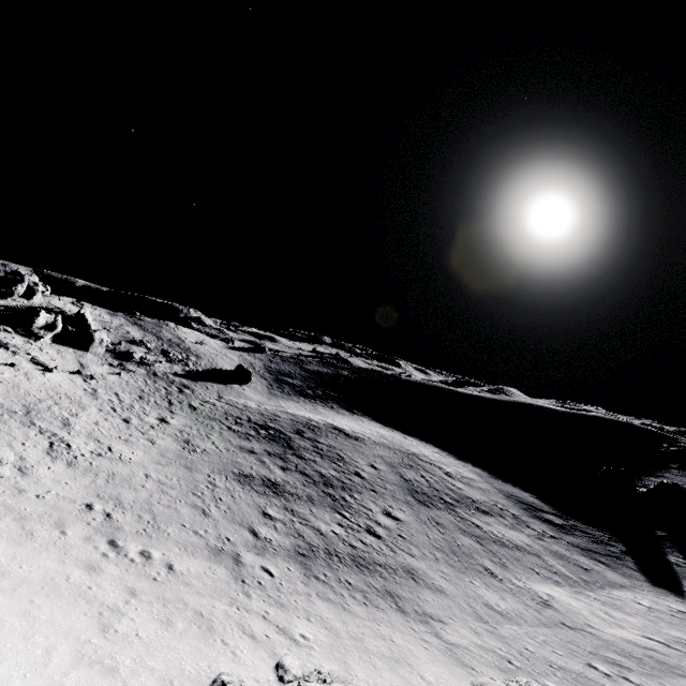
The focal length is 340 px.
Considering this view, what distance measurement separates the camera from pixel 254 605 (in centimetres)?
1154

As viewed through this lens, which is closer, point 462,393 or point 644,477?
point 644,477

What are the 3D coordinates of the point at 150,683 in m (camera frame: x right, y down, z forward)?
(-3.99, 7.06, 7.11)

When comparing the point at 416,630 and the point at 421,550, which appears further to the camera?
the point at 421,550

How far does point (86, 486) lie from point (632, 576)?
32.2 meters

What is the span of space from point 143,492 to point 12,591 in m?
9.07

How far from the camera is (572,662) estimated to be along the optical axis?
12.8 meters

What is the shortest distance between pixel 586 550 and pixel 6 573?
105ft

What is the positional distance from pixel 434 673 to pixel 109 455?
62.5 feet

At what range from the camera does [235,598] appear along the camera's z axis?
455 inches

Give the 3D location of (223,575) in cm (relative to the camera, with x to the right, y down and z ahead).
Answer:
(-447, 867, 1282)

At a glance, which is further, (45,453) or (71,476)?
(45,453)

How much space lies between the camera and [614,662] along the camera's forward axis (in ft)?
43.6

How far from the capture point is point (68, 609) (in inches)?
329

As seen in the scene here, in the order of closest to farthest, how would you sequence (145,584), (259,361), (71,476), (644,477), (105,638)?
(105,638)
(145,584)
(71,476)
(644,477)
(259,361)

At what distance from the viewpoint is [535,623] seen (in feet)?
50.8

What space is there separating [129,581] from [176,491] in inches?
311

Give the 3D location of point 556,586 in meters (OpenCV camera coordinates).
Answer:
(12.14, 13.84, 19.47)

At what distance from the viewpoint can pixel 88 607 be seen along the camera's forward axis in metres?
8.73

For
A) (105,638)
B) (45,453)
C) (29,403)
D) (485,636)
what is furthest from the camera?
(29,403)

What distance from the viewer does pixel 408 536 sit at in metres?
20.6

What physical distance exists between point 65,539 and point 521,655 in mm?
16849

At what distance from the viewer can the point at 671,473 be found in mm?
39250
